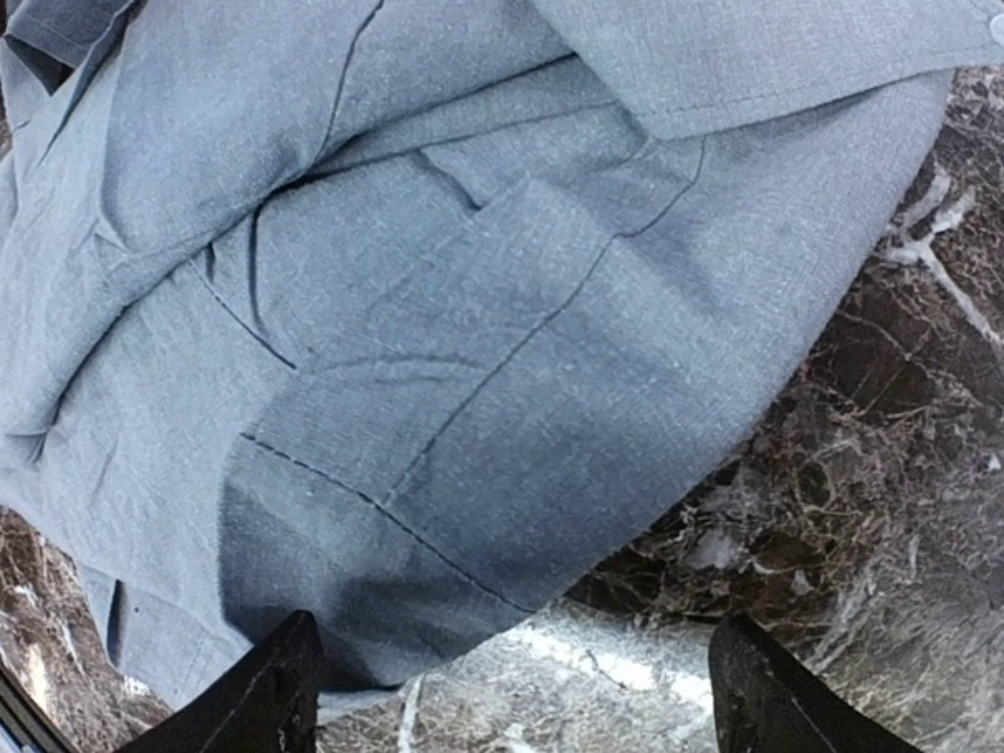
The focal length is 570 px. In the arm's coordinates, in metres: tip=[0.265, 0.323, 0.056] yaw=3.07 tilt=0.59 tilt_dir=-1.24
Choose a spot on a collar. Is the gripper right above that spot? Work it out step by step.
Collar: at (703, 45)
Where the gripper would land: (521, 636)
Error right in the image ~ 0.039 m
Error up in the image ~ 0.120 m
Image right, in the arm's axes = (cos(yaw), sin(yaw)) = (cos(3.07), sin(3.07)) = (-0.997, 0.072)
Image up, in the arm's axes = (-sin(yaw), cos(yaw)) = (-0.072, -0.997)
Move = error right * image right + error up * image up = 0.039 * (-0.997, 0.072) + 0.120 * (-0.072, -0.997) = (-0.048, -0.117) m
New position = tip + move = (0.265, 0.323) + (-0.048, -0.117) = (0.217, 0.206) m
Distance to move = sqrt((-0.048)**2 + (-0.117)**2) = 0.126 m
Lined up (within 0.02 m)? 0.126 >= 0.02, so no
